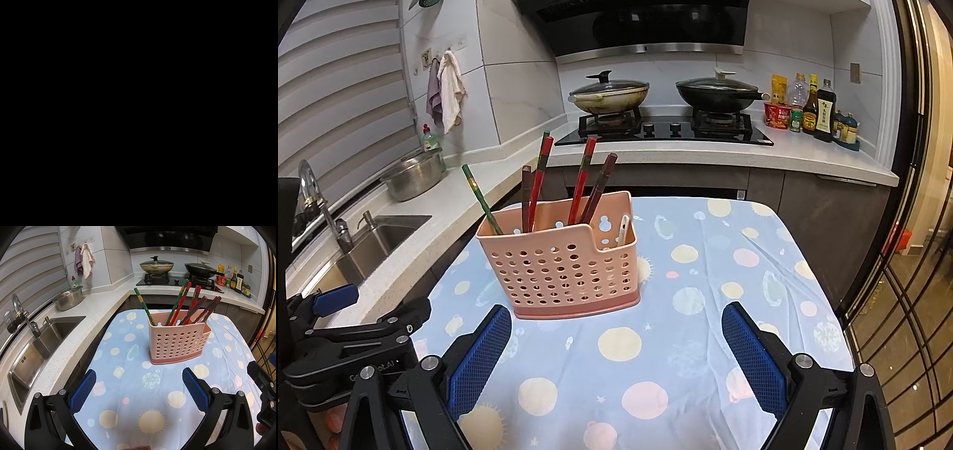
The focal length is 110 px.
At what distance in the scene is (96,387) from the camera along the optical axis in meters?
0.27

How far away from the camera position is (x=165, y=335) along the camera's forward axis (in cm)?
23.9

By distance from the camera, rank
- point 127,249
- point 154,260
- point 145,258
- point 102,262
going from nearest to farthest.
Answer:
point 102,262 → point 154,260 → point 127,249 → point 145,258

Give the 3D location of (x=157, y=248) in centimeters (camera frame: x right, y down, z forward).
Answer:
(20.7, -95.6, 81.3)

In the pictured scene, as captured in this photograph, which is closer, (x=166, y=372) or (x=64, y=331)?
(x=166, y=372)

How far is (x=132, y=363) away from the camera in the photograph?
33.0 centimetres

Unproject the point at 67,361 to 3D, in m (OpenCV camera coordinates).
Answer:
(-0.226, 0.076, 0.281)

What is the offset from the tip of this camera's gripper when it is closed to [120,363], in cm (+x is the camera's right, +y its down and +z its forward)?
(-5.7, 4.7, 20.2)

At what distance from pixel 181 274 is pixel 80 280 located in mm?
1065

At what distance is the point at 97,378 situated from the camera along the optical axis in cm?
29.8

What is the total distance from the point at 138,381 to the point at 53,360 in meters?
0.31

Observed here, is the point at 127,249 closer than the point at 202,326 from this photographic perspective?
No

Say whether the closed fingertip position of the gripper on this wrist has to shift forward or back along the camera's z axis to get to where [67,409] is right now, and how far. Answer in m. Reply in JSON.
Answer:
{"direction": "back", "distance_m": 0.085}

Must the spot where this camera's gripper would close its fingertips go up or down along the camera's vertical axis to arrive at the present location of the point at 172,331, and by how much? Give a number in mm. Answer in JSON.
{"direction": "up", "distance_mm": 50}

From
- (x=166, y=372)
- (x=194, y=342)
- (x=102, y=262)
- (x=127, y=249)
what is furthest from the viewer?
(x=127, y=249)

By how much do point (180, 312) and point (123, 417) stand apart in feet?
1.03

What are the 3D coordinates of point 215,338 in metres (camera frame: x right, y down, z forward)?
(0.322, 0.003, 0.360)

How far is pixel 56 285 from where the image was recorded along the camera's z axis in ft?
2.10

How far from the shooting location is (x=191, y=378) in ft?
0.29

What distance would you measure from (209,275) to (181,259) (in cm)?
42.6

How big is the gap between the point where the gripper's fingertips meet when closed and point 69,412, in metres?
0.10

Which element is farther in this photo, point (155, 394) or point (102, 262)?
point (102, 262)

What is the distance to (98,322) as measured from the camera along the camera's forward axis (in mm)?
431

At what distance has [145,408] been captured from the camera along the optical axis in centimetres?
22.4

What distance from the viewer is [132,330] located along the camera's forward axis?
454 mm

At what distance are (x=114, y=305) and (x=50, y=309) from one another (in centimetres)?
59.8

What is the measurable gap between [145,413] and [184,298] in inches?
11.56
